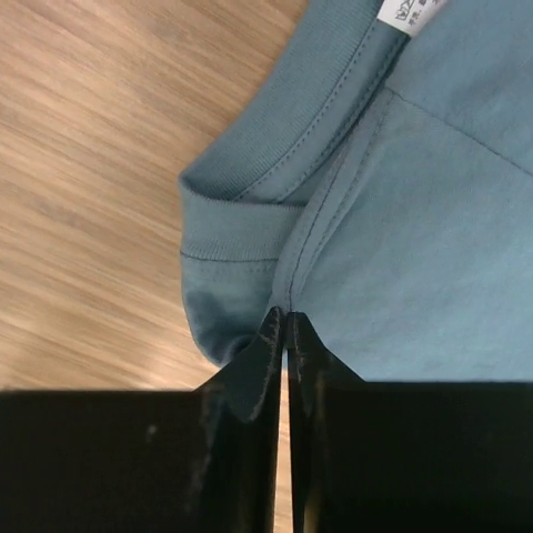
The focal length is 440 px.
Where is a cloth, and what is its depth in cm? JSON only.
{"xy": [435, 193], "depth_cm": 14.5}
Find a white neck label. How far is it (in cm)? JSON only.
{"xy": [409, 16], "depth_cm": 12.2}
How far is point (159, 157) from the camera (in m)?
0.138
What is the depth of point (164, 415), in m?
0.033
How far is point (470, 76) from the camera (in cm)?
12.9
